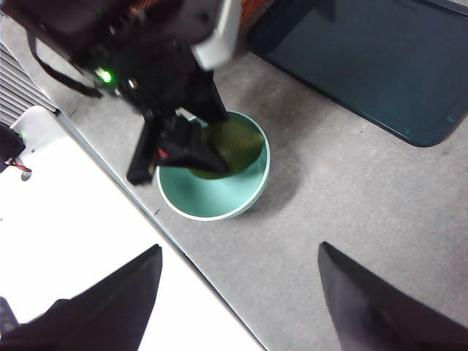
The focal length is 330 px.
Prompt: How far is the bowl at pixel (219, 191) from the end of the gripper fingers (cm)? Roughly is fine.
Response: 25

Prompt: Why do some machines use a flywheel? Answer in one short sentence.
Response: A flywheel stores spinning energy and helps keep the machine's speed steady.

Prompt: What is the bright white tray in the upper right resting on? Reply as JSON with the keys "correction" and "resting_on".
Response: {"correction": "the tray is dark, not bright white", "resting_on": "a grey surface"}

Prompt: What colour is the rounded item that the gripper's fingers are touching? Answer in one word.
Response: Green

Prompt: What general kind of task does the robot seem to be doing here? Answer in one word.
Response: Pick-and-place

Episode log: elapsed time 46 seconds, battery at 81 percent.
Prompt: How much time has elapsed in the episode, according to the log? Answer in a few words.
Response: 46 seconds

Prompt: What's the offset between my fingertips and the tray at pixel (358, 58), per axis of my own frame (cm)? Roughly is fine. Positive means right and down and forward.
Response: 14, -6, 30

